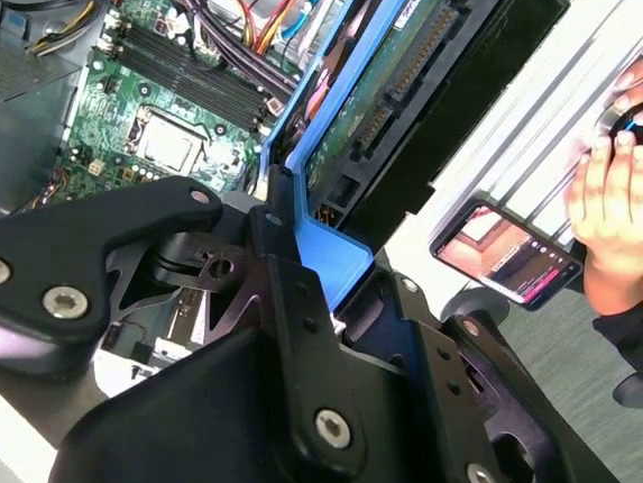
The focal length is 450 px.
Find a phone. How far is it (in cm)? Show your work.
Position in the image: (484, 244)
Opposite edges: (488, 287), (525, 228)
Apparent span = √((525 − 488)² + (287 − 228)²) = 70 px
Physical span ≈ 7.8 cm
Depth = focal length × physical span ÷ apparent span = 450 × 7.8 ÷ 70 = 50.1 cm
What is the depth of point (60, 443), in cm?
6.1
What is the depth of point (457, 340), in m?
0.12
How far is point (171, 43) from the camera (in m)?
0.37
